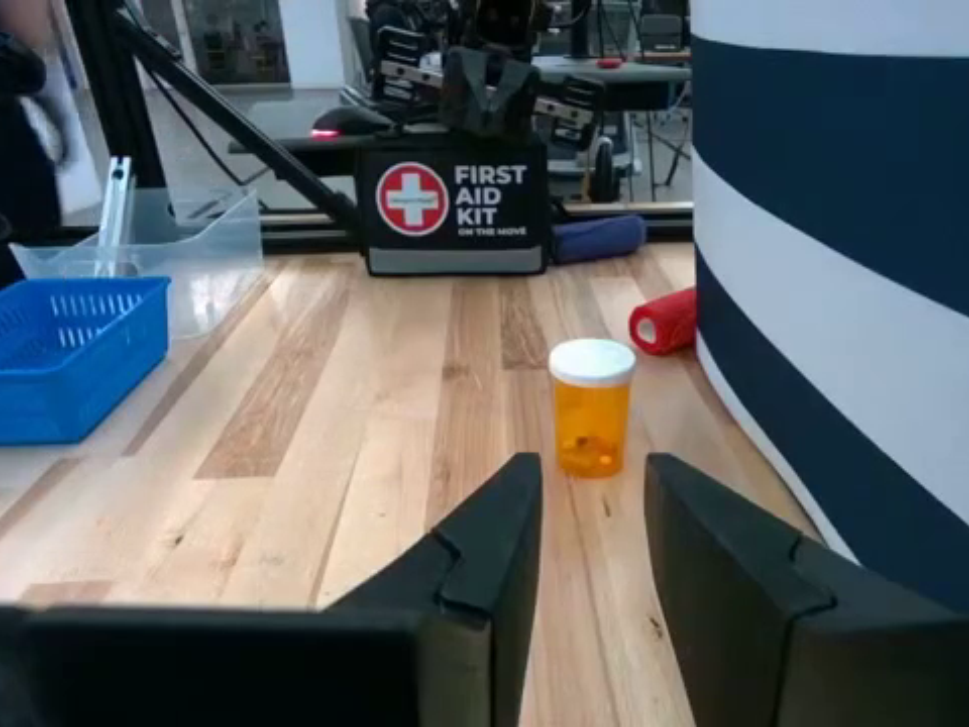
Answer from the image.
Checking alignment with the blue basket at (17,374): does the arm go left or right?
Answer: left
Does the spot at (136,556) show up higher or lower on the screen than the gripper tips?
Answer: lower
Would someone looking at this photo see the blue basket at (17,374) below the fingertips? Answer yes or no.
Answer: no
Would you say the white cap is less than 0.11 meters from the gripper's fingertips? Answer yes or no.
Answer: no
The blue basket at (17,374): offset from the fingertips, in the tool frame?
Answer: left: 0.293 meters / down: 0.074 meters / forward: 0.235 meters
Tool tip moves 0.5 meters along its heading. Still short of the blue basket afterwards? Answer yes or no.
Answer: no
